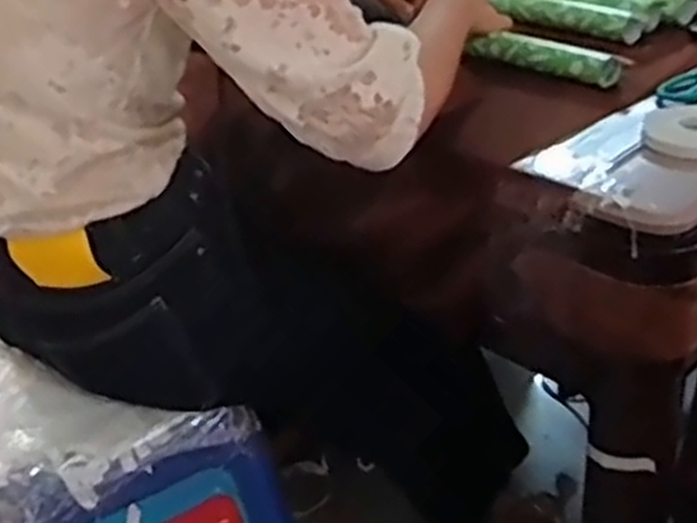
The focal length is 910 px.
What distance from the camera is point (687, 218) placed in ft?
2.104

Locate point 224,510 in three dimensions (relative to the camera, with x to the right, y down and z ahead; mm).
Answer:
(-123, 247, 894)

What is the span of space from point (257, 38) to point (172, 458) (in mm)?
403

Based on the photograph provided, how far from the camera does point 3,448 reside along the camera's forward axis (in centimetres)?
80.7

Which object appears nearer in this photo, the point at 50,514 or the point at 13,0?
the point at 13,0

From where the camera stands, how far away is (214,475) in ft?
2.864

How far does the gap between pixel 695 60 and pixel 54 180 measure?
57.4 cm

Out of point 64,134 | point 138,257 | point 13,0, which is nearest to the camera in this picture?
point 13,0

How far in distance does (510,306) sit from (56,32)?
40.9 cm

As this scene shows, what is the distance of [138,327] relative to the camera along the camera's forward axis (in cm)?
78.4

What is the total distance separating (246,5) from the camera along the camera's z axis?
2.077 feet

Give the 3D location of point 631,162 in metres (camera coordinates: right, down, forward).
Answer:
(0.217, -0.077, 0.727)

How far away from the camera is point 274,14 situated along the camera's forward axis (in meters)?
0.636

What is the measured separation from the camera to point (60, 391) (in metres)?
0.859

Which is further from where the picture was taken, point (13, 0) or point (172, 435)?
point (172, 435)

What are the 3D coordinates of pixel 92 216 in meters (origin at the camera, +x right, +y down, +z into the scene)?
(-0.207, -0.036, 0.724)

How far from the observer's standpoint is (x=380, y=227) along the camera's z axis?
777 millimetres

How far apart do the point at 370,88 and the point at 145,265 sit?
24.8cm

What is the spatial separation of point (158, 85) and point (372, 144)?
185 millimetres

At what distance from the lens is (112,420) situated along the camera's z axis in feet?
2.723

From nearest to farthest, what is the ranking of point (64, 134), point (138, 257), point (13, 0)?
point (13, 0) → point (64, 134) → point (138, 257)

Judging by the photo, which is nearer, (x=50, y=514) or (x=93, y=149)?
(x=93, y=149)

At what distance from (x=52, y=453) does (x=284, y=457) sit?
0.763m
